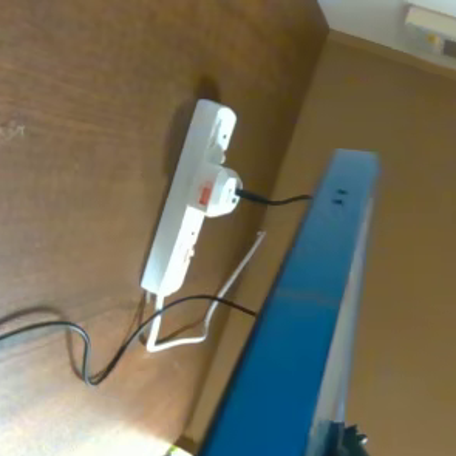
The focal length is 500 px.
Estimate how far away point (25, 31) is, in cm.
27.1
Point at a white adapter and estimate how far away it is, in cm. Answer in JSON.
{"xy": [204, 183], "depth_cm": 48.6}
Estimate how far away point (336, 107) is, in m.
0.857
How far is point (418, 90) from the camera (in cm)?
82.4
